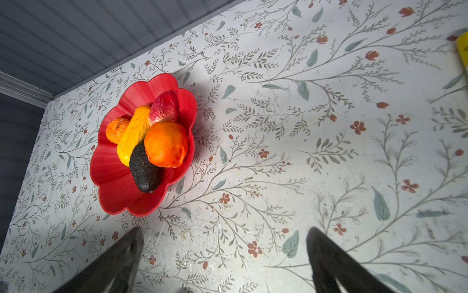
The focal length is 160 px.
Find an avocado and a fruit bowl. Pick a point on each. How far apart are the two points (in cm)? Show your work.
Avocado: pixel (147, 173), depth ≈ 28.2 cm
Fruit bowl: pixel (121, 196), depth ≈ 30.0 cm
Offset across the image ≈ 7.1 cm
Depth offset = 30.0 - 28.2 = 1.8 cm
Total distance = √(offset across the image² + depth offset²) = √(7.1² + 1.8²) = 7.3 cm
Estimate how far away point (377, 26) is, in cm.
25.3
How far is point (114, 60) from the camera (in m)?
0.52
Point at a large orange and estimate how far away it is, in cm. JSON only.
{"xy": [166, 138], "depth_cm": 26.0}
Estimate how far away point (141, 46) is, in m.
0.48
